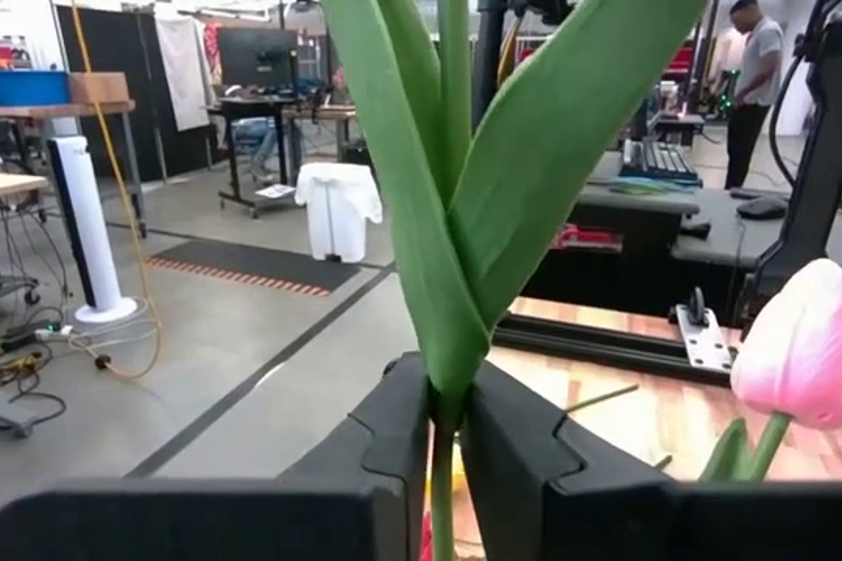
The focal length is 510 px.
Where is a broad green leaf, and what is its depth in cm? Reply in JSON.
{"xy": [568, 100], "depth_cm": 7.1}
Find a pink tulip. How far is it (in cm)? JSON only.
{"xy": [800, 368], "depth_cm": 13.5}
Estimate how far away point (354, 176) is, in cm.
313.6
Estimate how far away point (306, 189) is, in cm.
324.6
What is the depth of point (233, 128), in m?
4.201
